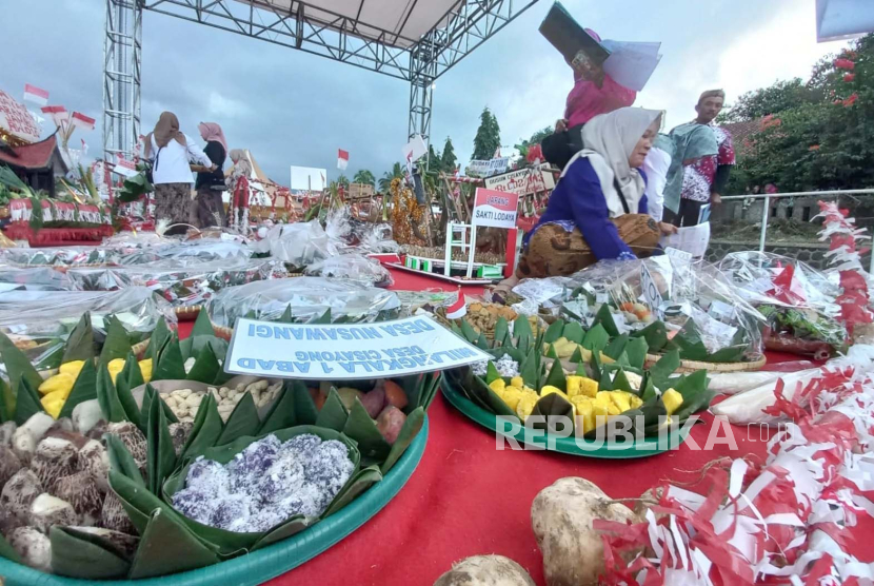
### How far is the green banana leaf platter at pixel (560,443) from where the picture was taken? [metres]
0.911 metres

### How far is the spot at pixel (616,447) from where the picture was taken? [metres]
0.898 metres

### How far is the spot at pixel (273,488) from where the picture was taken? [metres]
0.709 metres

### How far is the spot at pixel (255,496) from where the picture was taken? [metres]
0.701 metres

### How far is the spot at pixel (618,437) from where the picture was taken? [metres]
0.919 metres

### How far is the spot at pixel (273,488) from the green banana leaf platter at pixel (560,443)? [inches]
19.7 inches

